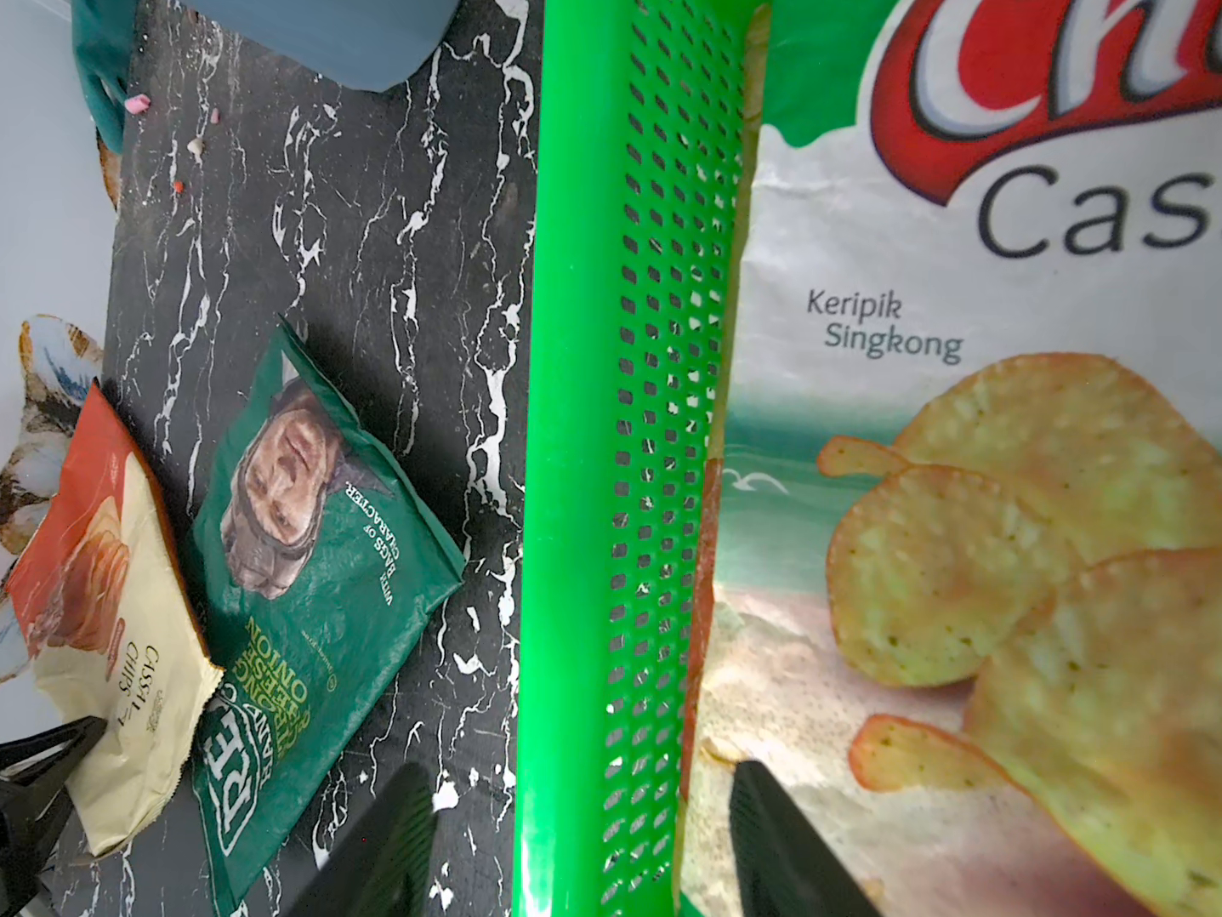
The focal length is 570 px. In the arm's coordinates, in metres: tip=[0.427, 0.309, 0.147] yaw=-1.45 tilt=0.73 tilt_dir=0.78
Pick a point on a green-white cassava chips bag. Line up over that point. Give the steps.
Green-white cassava chips bag: at (1029, 475)
Where the gripper would land: (717, 675)
Offset right in the picture ≈ 0.073 m
Offset up in the picture ≈ 0.052 m
Picture right, in the arm's axes = (cos(yaw), sin(yaw)) = (cos(-1.45), sin(-1.45)) = (0.121, -0.993)
Picture up, in the arm's axes = (-sin(yaw), cos(yaw)) = (0.993, 0.121)
Move = offset right · picture right + offset up · picture up = 0.073 · (0.121, -0.993) + 0.052 · (0.993, 0.121) = (0.060, -0.066) m
Goal = tip + move = (0.427, 0.309) + (0.060, -0.066) = (0.487, 0.243) m
Length of the move = √(0.060² + (-0.066)²) = 0.089 m
Lined up before moving (within 0.02 m)? 0.089 ≥ 0.02, so no
